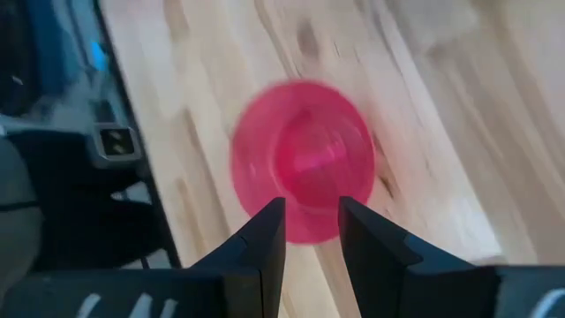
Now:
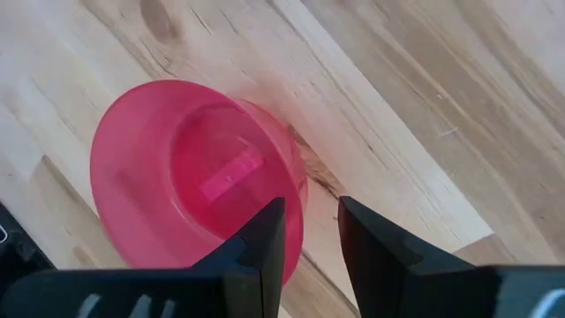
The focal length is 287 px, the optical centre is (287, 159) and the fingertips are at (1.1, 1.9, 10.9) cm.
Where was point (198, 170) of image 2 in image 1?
[298, 148]
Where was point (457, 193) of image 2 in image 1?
[481, 212]
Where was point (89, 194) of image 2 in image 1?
[208, 146]
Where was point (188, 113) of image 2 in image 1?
[307, 107]
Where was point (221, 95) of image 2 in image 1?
[332, 101]
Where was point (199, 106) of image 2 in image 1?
[314, 104]
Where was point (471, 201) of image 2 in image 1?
[491, 224]
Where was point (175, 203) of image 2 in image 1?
[271, 167]
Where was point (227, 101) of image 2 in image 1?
[335, 106]
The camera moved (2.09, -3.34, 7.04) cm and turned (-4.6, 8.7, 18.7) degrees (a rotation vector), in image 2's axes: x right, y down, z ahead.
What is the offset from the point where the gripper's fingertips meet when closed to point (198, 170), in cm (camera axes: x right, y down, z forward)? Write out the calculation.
In image 1: (298, 148)
Lens distortion: small
Without the rotation = (298, 148) rotated by (4.6, -8.7, -18.7) degrees = (247, 129)
Shift in x = 247 − 198 = 49 px
Pixels from centre = 247 − 287 = -40 px
Depth = (focal length × move right − pixels from centre × move ahead) / shift = (287 × 2.09 − (-40) × 7.04) / 49 = (599.83 − (-281.6)) / 49 = 881.43 / 49 = 18.0 cm
Right of the camera = (x − centre x) × depth / focal length = (198 − 287) × 18.0 / 287 = -5.6 cm
Down from the camera = (y − centre y) × depth / focal length = (170 − 159) × 18.0 / 287 = 0.7 cm
From the fingertips = (right, down, depth) − fingertips = (-5.6, 0.7, 18.0) − (1.1, 1.9, 10.9) = (-6.7, -1.2, 7.1) cm
Is that point where the fingertips would close? no
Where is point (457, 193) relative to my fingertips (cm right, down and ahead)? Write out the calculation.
In image 1: (481, 212)
Lens distortion: small
Without the rotation = (481, 212) rotated by (4.6, -8.7, -18.7) degrees = (426, 133)
Shift in y = 133 − 193 = -60 px
Pixels from centre = 133 − 159 = -26 px
Depth = (focal length × move down − pixels from centre × move ahead) / shift = (287 × (-3.34) − (-26) × 7.04) / (-60) = (-958.58 − (-183.04)) / (-60) = -775.54 / (-60) = 12.9 cm
Right of the camera = (x − centre x) × depth / focal length = (457 − 287) × 12.9 / 287 = 7.6 cm
Down from the camera = (y − centre y) × depth / focal length = (193 − 159) × 12.9 / 287 = 1.5 cm
From the fingertips = (right, down, depth) − fingertips = (7.6, 1.5, 12.9) − (1.1, 1.9, 10.9) = (6.5, -0.4, 2.0) cm
Is that point where the fingertips would close? no
